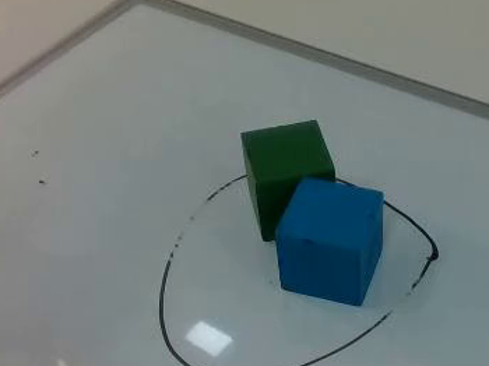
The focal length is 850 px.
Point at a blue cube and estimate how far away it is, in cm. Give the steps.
Pixel: (329, 236)
Edges: (316, 297), (341, 185)
Span in the image = sqrt((341 - 316)^2 + (297 - 185)^2) = 115 px
True span ≈ 6.6 cm
Distance = focal length * true span / span in the image = 850 * 6.6 / 115 = 48.8 cm
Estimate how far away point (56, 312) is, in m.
0.510
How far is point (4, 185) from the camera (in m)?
0.589
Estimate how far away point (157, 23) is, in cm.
71.2
